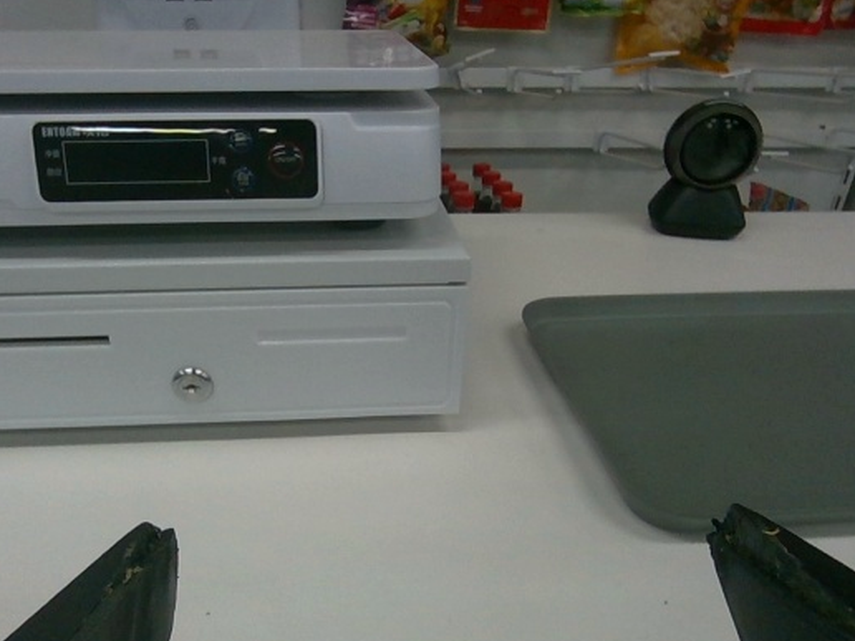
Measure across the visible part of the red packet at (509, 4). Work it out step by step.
Actual size ≈ 15.3 cm
Edge pixels: (456, 4), (550, 4)
Size in pixels = 550 - 456 = 94 px
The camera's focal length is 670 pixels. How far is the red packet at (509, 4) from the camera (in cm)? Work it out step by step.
Depth = focal length × actual size / size in pixels = 670 × 15.3 / 94 = 109.1 cm
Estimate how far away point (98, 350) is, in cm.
36.5
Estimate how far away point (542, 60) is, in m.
1.147
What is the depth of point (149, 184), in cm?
32.5
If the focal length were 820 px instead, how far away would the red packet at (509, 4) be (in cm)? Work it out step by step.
Depth = focal length × actual size / size in pixels = 820 × 15.3 / 94 = 133.5 cm
